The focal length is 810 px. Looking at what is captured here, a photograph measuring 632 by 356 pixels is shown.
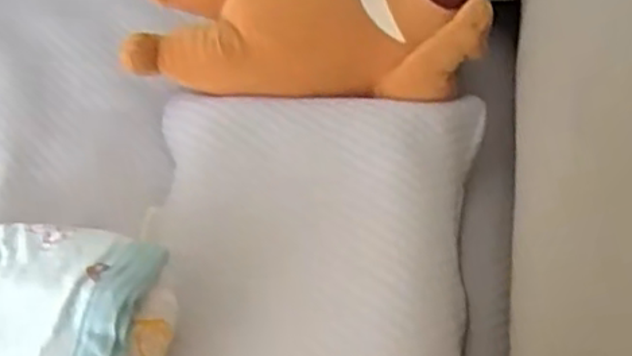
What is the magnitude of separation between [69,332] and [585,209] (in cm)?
61.5

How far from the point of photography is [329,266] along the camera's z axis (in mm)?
912

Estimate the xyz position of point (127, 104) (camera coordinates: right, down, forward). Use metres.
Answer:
(-0.265, -0.103, 1.190)

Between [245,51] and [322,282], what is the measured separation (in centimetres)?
39.1

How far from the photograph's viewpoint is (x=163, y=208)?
1.099m

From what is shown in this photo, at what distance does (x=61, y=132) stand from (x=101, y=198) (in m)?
0.146

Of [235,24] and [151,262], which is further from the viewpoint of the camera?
[235,24]

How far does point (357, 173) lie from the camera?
0.989m

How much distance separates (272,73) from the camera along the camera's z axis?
1126 mm

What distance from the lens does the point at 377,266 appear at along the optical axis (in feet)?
2.950

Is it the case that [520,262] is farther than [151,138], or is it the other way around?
[151,138]

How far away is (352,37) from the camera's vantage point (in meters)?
1.100

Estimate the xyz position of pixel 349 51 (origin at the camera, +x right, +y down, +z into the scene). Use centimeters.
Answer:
(4.7, -16.7, 109.2)

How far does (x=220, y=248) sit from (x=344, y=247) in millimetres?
158

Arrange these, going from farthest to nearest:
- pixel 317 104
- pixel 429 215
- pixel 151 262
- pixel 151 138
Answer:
pixel 151 138
pixel 317 104
pixel 429 215
pixel 151 262

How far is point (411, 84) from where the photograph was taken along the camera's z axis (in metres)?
1.024

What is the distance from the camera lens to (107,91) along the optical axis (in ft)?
3.952

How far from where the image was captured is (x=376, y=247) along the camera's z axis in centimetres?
91.8

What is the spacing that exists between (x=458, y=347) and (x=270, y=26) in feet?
1.697

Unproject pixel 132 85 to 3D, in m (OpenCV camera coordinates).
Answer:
(-0.256, -0.129, 1.183)

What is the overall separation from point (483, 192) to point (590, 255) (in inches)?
6.25

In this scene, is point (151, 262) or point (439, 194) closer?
point (151, 262)

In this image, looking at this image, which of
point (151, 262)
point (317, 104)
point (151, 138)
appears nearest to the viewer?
point (151, 262)
